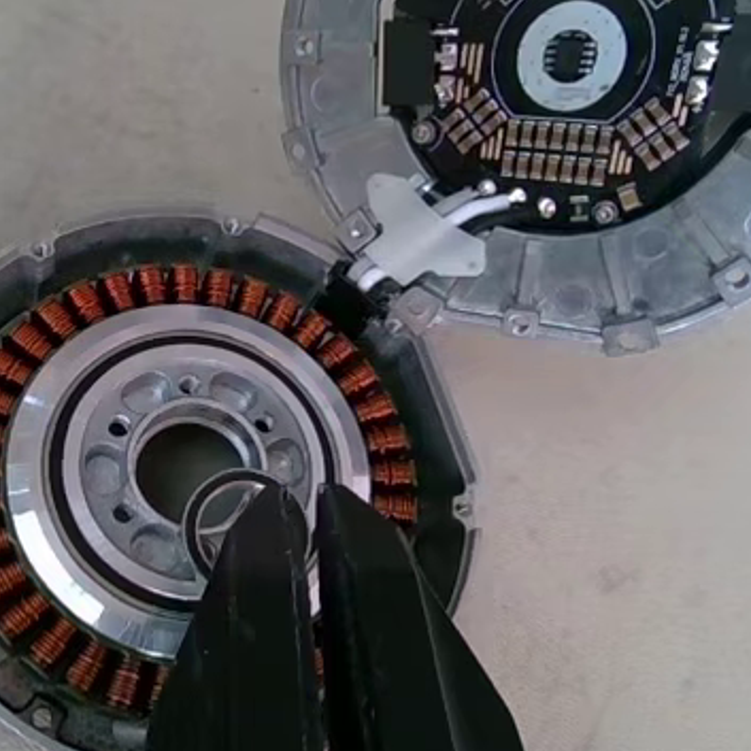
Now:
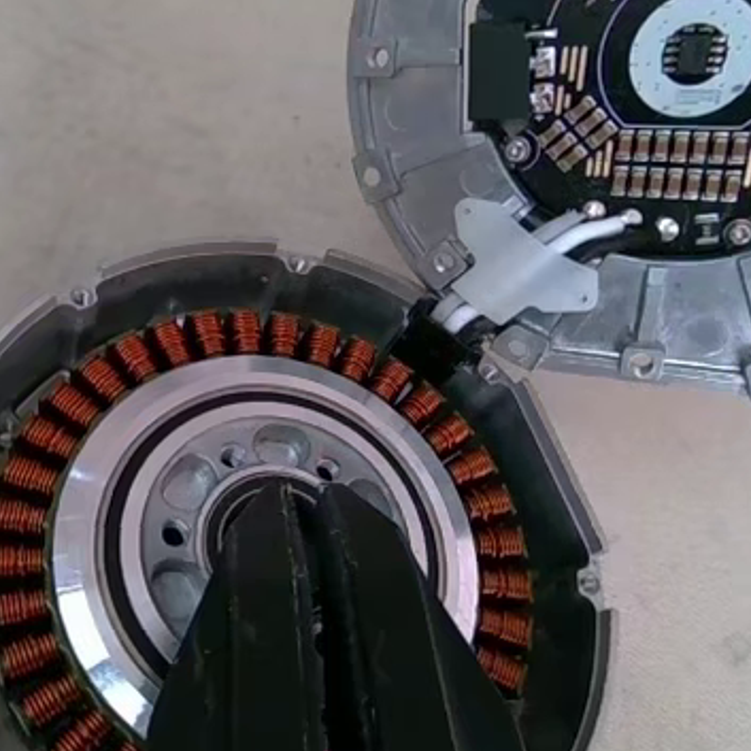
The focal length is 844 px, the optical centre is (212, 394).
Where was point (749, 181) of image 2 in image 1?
[613, 169]
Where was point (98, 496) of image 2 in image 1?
[47, 418]
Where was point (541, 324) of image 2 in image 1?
[439, 286]
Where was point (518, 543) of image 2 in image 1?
[408, 473]
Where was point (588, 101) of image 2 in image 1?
[483, 92]
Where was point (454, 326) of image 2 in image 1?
[365, 285]
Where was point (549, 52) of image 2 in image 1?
[452, 48]
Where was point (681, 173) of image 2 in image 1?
[558, 159]
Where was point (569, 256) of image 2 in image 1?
[462, 228]
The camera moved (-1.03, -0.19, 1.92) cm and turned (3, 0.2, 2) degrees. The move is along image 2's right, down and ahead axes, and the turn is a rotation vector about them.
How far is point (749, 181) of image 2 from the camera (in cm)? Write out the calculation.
In image 1: (613, 169)
Lens distortion: small
Without the rotation = (613, 169) rotated by (-3, -0.2, -2) degrees = (597, 203)
Shift in x = 597 - 749 = -152 px
Pixels from centre = 597 - 212 = 385 px
Depth = (focal length * move right - pixels from centre * move ahead) / shift = (844 * (-1.03) - 385 * 1.92) / (-152) = (-869.32 - 739.2) / (-152) = -1608.52 / (-152) = 10.6 cm
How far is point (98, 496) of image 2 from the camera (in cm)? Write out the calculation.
In image 1: (47, 418)
Lens distortion: small
Without the rotation = (47, 418) rotated by (-3, -0.2, -2) degrees = (45, 468)
Shift in x = 45 - 98 = -53 px
Pixels from centre = 45 - 212 = -167 px
Depth = (focal length * move right - pixels from centre * move ahead) / shift = (844 * (-1.03) - (-167) * 1.92) / (-53) = (-869.32 - (-320.64)) / (-53) = -548.68 / (-53) = 10.4 cm
